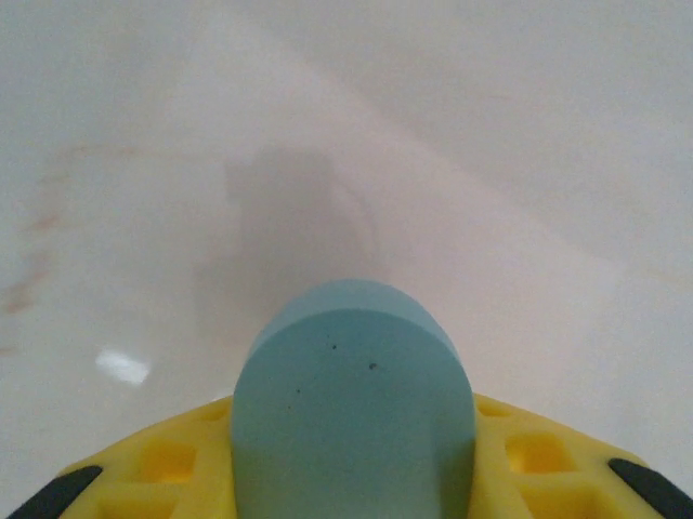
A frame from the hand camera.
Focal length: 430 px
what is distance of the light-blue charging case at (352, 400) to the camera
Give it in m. 0.066
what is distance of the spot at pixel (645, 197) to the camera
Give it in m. 0.138
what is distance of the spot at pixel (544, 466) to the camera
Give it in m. 0.070
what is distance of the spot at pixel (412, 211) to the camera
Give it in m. 0.127
